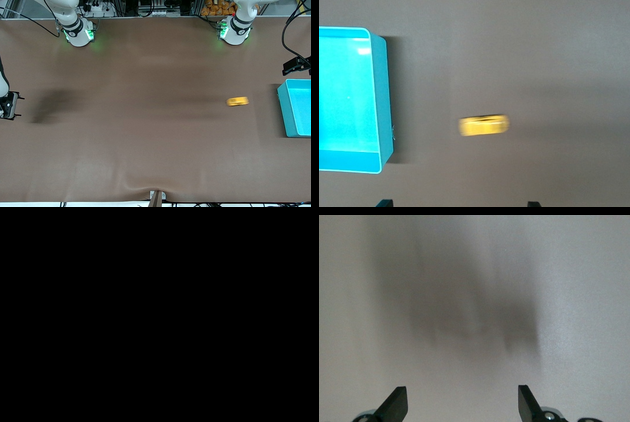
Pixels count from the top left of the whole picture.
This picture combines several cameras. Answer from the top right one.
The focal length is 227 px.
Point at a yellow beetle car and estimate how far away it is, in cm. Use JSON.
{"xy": [484, 125], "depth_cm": 60.1}
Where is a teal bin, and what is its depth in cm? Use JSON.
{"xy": [384, 97], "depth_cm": 55.5}
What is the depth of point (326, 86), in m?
0.59
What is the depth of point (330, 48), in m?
0.56
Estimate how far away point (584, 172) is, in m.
0.63
